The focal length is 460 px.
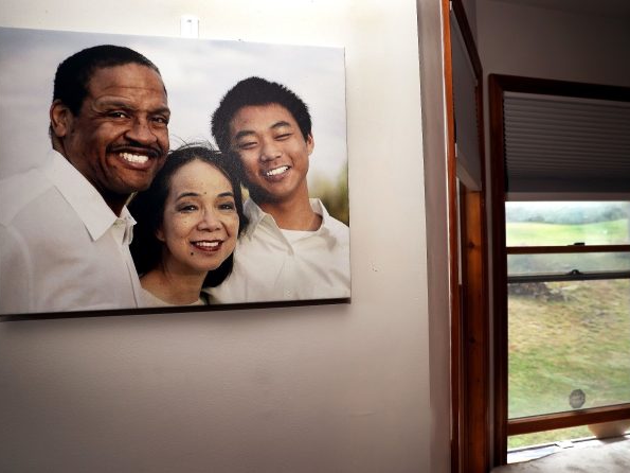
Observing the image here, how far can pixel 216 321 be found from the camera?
4.04ft

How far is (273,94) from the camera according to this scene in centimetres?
125

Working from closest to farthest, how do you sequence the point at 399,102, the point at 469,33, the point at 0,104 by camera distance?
the point at 0,104 → the point at 399,102 → the point at 469,33

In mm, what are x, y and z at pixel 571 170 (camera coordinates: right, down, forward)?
(1391, -359, 2543)

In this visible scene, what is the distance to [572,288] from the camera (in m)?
2.65

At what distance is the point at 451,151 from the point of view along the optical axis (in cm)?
128

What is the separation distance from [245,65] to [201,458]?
1052 millimetres

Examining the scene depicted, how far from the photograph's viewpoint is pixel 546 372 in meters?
2.61

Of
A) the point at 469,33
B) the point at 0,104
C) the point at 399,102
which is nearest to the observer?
the point at 0,104

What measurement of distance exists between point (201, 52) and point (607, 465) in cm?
266

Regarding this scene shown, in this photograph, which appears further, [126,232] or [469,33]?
[469,33]

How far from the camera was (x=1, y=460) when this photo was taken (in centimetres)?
109

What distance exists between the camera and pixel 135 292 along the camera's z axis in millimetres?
1154

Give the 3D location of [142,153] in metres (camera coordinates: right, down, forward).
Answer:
(-0.44, -0.21, 1.16)

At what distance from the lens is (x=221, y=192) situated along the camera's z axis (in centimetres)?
121

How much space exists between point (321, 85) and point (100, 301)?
2.69ft

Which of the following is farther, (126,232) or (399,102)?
(399,102)

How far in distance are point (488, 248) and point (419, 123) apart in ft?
4.13

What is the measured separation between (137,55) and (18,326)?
0.74 m

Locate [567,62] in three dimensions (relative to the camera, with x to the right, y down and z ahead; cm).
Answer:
(140, -97, 259)

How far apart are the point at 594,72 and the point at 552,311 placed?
1371 millimetres

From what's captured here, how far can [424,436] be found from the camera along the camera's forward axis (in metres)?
1.34

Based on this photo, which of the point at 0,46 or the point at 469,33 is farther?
the point at 469,33
